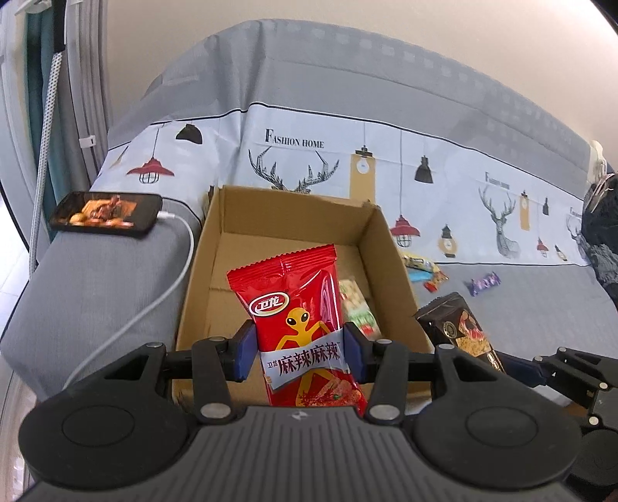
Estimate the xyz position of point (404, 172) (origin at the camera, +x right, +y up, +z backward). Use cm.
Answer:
(23.9, 20.2, -62.3)

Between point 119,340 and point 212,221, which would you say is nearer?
point 119,340

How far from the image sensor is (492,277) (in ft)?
1.978

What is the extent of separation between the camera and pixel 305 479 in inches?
1.59

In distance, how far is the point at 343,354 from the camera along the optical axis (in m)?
0.148

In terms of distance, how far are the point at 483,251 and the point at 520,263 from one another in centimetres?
17.2

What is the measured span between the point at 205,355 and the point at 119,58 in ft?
3.416

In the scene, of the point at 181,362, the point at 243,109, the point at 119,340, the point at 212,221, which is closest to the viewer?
the point at 181,362

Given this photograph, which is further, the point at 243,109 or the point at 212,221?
the point at 243,109

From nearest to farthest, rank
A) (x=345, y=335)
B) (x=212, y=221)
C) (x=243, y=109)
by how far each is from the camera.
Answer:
(x=345, y=335) < (x=212, y=221) < (x=243, y=109)

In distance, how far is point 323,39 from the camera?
54.7 centimetres

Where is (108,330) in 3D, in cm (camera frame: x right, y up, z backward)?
(-18.2, -6.8, -22.1)

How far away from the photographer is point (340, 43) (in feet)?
1.814

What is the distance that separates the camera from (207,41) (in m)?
0.522

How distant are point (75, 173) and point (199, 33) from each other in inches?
21.54

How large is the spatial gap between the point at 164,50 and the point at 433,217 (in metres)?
0.918

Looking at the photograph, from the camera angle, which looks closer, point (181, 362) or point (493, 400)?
point (493, 400)

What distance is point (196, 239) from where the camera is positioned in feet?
1.221

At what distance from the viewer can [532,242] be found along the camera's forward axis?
28.70 inches

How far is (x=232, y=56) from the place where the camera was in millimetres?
530

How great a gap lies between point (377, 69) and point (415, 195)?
0.331 metres

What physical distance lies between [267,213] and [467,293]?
1.521 feet

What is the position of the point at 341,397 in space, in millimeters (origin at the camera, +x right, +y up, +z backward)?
(22, -77, -145)
